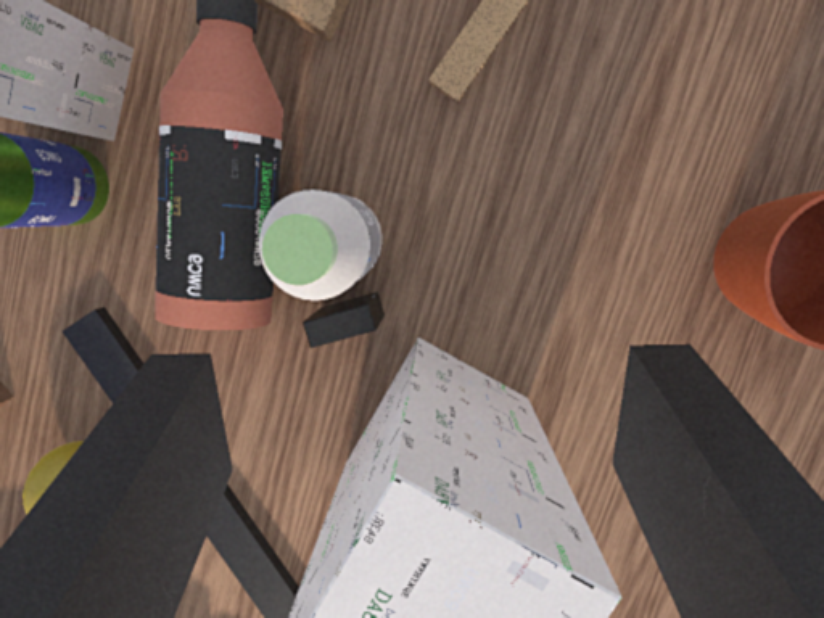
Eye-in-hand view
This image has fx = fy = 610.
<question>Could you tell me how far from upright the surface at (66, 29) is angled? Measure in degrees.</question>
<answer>0</answer>
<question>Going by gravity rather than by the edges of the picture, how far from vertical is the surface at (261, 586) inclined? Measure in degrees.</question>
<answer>90</answer>
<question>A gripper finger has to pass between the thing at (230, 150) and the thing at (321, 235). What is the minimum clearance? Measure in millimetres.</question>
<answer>4</answer>
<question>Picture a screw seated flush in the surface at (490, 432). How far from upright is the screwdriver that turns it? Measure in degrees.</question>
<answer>90</answer>
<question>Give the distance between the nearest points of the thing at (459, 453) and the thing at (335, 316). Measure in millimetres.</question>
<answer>24</answer>
